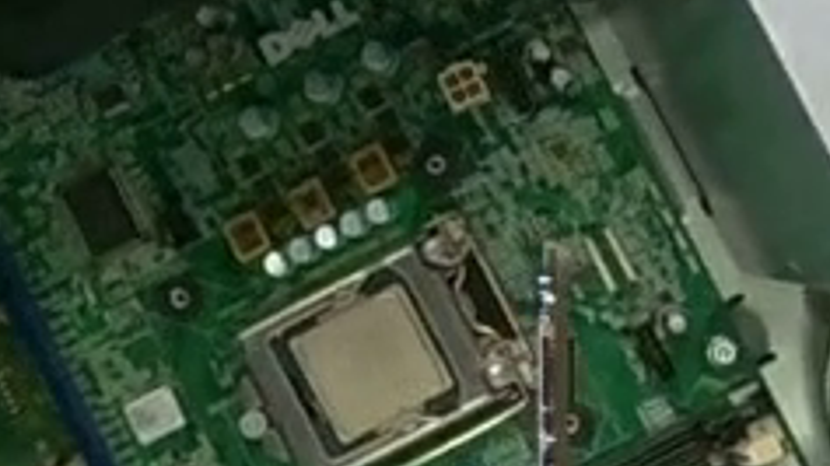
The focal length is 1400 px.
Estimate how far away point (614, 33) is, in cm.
36.8
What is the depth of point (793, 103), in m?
0.224
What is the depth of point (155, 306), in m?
0.360
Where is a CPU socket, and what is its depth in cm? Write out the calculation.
Position in the image: (386, 366)
Opposite edges: (274, 428), (503, 300)
Span in pixels = √((503 − 274)² + (428 − 300)²) = 262 px
True span ≈ 6.7 cm
Depth = focal length × true span / span in pixels = 1400 × 6.7 / 262 = 35.8 cm
